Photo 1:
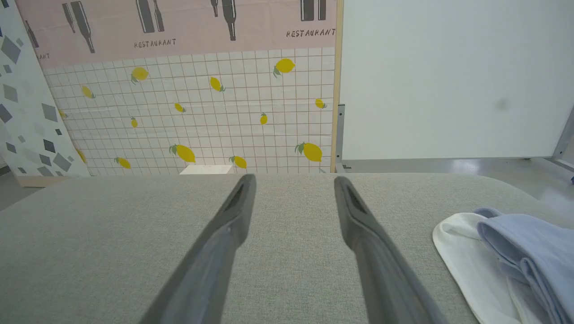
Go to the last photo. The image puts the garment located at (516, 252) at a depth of 213 mm.
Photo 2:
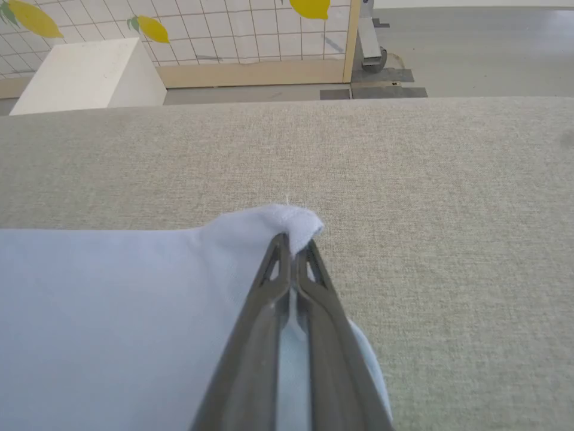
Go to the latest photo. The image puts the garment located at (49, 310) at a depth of 141 mm.
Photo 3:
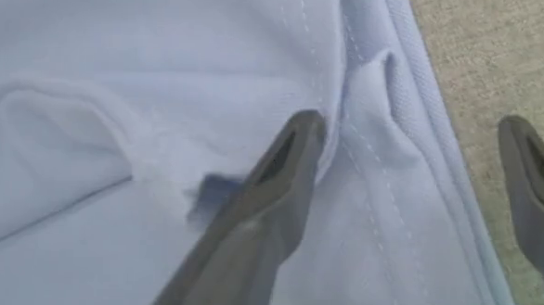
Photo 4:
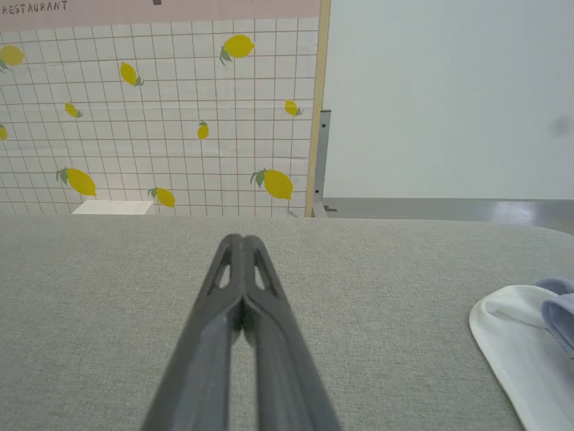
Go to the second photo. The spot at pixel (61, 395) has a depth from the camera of 123 mm.
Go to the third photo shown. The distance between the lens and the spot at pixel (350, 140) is 111 mm.
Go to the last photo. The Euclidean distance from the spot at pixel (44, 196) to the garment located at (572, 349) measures 1198 mm.
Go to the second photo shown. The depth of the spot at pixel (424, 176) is 174 mm.
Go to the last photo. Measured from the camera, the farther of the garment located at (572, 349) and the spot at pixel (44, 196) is the spot at pixel (44, 196).
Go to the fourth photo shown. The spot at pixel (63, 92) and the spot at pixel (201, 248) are 758 mm apart.
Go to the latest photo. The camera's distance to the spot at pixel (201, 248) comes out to 387 mm.
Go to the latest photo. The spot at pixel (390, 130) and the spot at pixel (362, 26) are 306 mm apart.
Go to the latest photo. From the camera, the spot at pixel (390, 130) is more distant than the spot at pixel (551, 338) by 783 mm.
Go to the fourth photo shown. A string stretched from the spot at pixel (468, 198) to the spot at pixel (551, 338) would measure 988 mm.
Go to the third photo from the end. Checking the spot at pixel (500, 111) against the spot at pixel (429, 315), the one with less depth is the spot at pixel (429, 315).
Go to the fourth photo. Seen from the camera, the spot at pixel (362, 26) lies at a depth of 946 mm.
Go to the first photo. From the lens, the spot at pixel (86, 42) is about 850 mm away.
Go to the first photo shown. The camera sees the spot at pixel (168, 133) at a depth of 1005 mm.
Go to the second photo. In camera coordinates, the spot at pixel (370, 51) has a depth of 669 mm.
